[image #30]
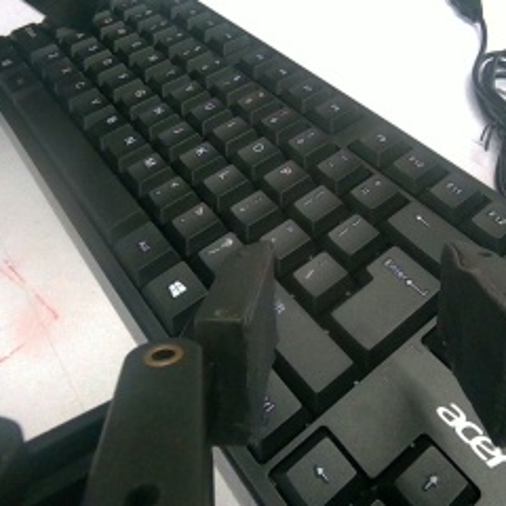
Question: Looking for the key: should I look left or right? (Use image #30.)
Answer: Right

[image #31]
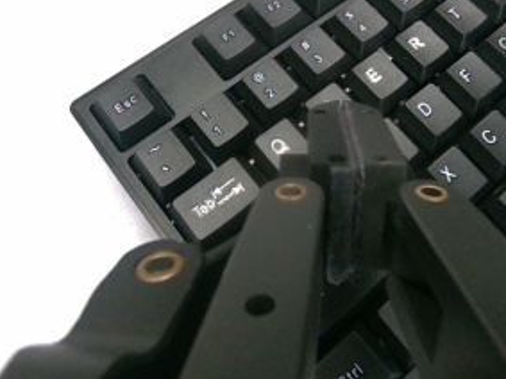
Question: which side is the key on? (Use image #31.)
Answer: Left

